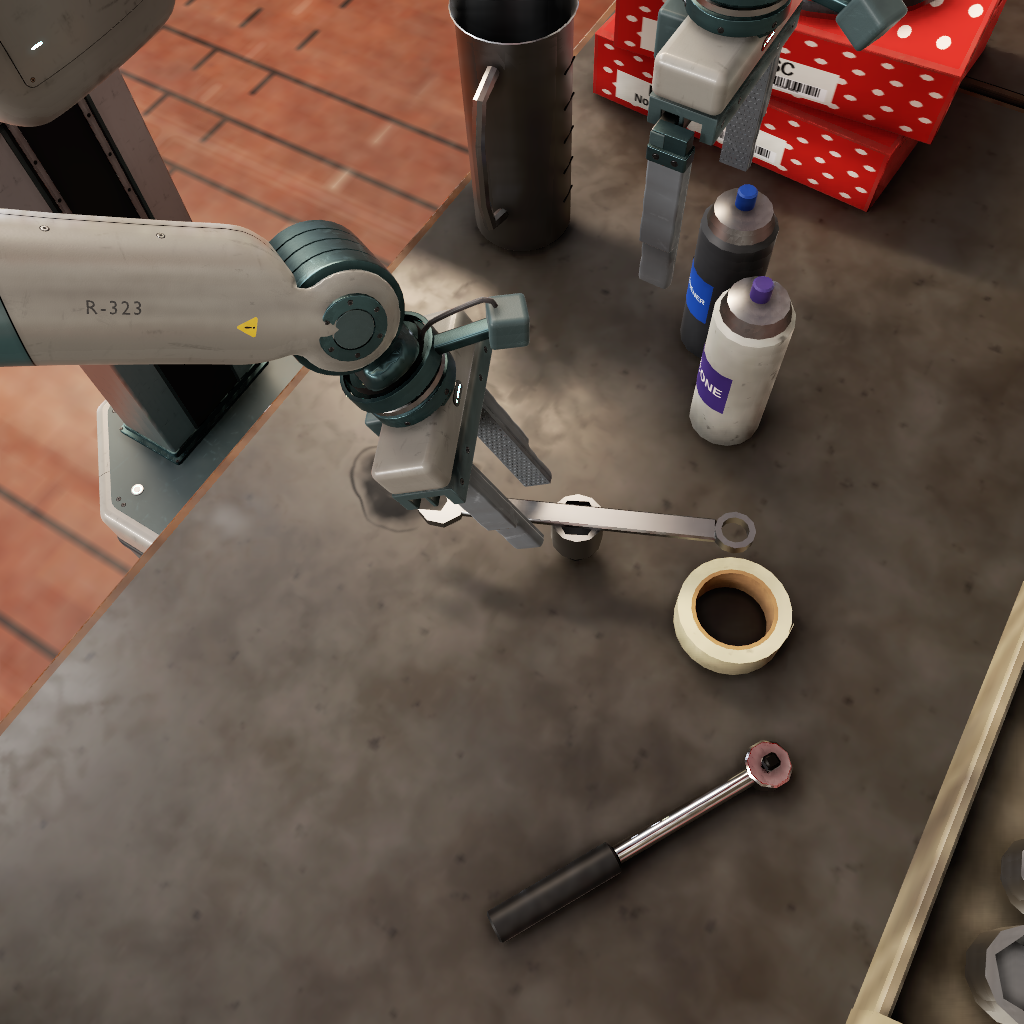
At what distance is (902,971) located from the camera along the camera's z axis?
45.7 cm

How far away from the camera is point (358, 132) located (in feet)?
7.638

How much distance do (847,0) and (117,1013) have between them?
2.619ft

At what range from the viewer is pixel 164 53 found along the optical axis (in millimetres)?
2502

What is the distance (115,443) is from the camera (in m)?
1.621

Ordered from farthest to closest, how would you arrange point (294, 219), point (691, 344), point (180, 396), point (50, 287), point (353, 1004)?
point (294, 219)
point (180, 396)
point (691, 344)
point (353, 1004)
point (50, 287)

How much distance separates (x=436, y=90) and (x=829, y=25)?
1734 millimetres

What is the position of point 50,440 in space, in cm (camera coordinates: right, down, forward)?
(-98.2, -15.2, 194.3)

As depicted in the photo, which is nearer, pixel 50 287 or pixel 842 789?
pixel 50 287

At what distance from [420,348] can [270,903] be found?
421 millimetres

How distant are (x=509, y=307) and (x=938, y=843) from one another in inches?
14.84

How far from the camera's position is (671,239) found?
2.066ft

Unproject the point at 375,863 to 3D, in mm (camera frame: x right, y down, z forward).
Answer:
(-102, 262, 680)

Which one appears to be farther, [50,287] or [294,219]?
[294,219]

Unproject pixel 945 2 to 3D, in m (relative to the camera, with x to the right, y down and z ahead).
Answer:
(0.410, -0.481, 0.863)

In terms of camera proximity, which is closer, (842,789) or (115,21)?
(842,789)

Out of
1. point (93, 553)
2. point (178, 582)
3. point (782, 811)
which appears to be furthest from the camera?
point (93, 553)

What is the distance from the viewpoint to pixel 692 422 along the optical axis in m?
0.836

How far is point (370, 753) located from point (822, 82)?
2.466 ft

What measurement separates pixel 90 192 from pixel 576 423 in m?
0.767

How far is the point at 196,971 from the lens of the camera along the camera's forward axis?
0.652m

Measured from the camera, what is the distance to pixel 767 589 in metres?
0.732

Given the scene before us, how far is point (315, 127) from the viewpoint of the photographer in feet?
7.688
